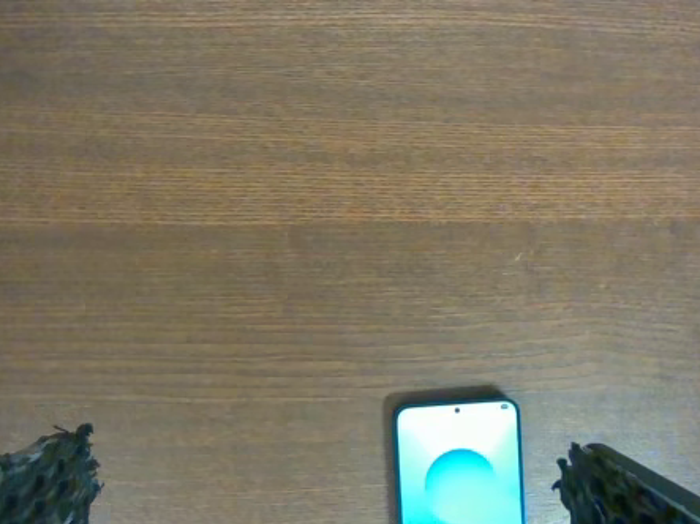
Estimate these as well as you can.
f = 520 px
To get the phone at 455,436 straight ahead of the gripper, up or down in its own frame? down
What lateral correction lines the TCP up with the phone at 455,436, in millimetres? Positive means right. 69
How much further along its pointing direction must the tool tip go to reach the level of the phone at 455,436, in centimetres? 16.0
